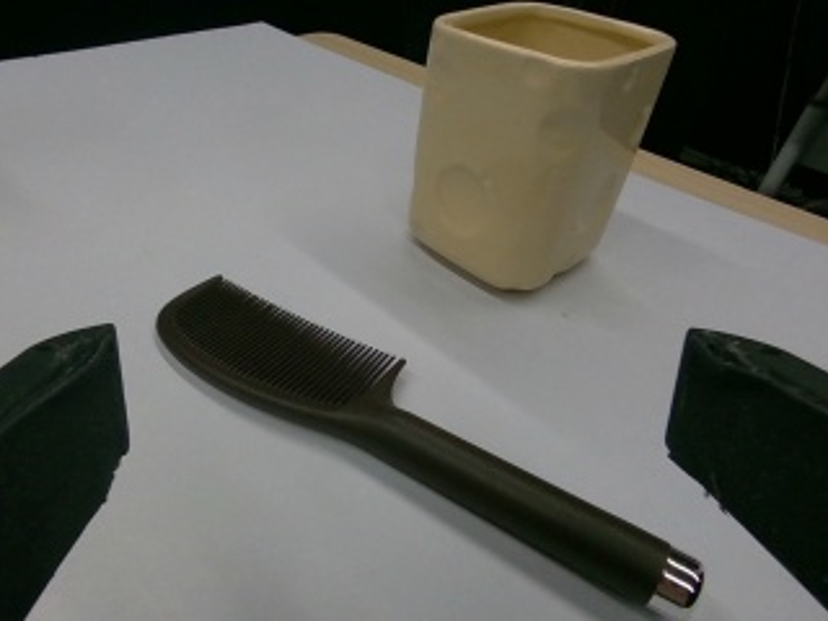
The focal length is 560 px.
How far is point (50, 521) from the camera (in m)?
0.066
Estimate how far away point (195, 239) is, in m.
0.297
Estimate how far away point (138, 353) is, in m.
0.232
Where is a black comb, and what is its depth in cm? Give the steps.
Position in the image: (314, 376)
Edges: (172, 301), (702, 579)
Size in the image = √((702 − 172)² + (579 − 301)²) = 598 px
Actual size ≈ 21.5 cm
Depth = focal length × actual size ÷ size in the image = 560 × 21.5 ÷ 598 = 20.1 cm
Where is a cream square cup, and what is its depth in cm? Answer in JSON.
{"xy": [544, 71], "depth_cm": 20.1}
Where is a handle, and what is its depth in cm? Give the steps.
Position in the image: (606, 549)
Edges: (509, 532), (535, 479)
Size in the image = √((535 − 509)² + (532 − 479)²) = 59 px
Actual size ≈ 1.8 cm
Depth = focal length × actual size ÷ size in the image = 560 × 1.8 ÷ 59 = 17.1 cm
